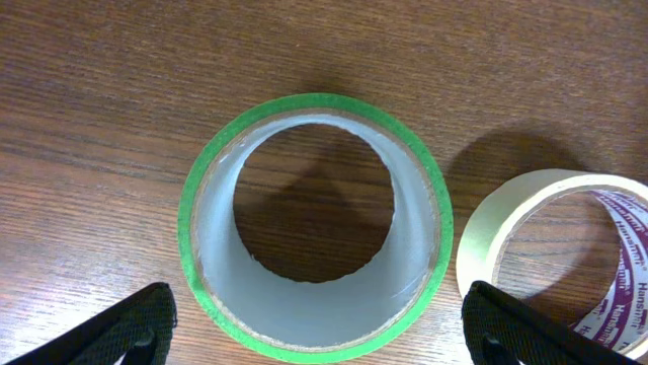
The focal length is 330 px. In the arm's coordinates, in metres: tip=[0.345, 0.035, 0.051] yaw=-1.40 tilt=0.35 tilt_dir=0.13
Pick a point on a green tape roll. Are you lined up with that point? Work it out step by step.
Green tape roll: at (305, 322)
Going straight down, the gripper lands at: (321, 240)
Error right in the picture: about -0.007 m
Error up in the picture: about -0.021 m
Picture right, in the arm's axes = (cos(yaw), sin(yaw)) = (cos(-1.40), sin(-1.40)) = (0.170, -0.985)
Picture up, in the arm's axes = (-sin(yaw), cos(yaw)) = (0.985, 0.170)
Move = error right * picture right + error up * picture up = -0.007 * (0.170, -0.985) + (-0.021) * (0.985, 0.170) = (-0.022, 0.003) m
Goal = tip + move = (0.345, 0.035) + (-0.022, 0.003) = (0.323, 0.038) m
Distance to move = sqrt((-0.022)^2 + 0.003^2) = 0.022 m
Lined up (within 0.02 m)? 0.022 >= 0.02, so no
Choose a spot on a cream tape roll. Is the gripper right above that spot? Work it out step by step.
Cream tape roll: at (613, 324)
Going straight down, the gripper lands at: (321, 240)
Error right in the picture: about 0.138 m
Error up in the picture: about -0.037 m
Picture right, in the arm's axes = (cos(yaw), sin(yaw)) = (cos(-1.40), sin(-1.40)) = (0.170, -0.985)
Picture up, in the arm's axes = (-sin(yaw), cos(yaw)) = (0.985, 0.170)
Move = error right * picture right + error up * picture up = 0.138 * (0.170, -0.985) + (-0.037) * (0.985, 0.170) = (-0.013, -0.142) m
Goal = tip + move = (0.345, 0.035) + (-0.013, -0.142) = (0.332, -0.107) m
Distance to move = sqrt((-0.013)^2 + (-0.142)^2) = 0.143 m
Lined up (within 0.02 m)? 0.143 >= 0.02, so no
